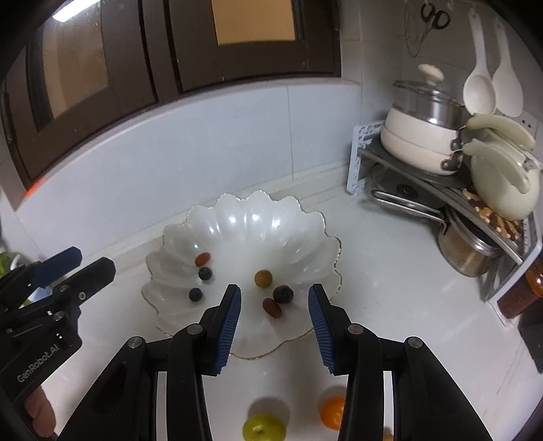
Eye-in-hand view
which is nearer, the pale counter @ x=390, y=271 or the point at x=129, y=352 Pretty sure it's the point at x=129, y=352.
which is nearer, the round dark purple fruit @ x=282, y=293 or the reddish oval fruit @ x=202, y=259 Pretty sure it's the round dark purple fruit.
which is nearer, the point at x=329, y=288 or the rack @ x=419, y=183 Pretty sure it's the point at x=329, y=288.
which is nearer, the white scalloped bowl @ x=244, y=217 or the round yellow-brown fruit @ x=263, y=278 Pretty sure it's the round yellow-brown fruit.
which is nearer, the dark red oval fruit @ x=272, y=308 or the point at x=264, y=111 Pretty sure it's the dark red oval fruit @ x=272, y=308.
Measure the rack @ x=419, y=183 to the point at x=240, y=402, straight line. Best guess: 41.3 cm.
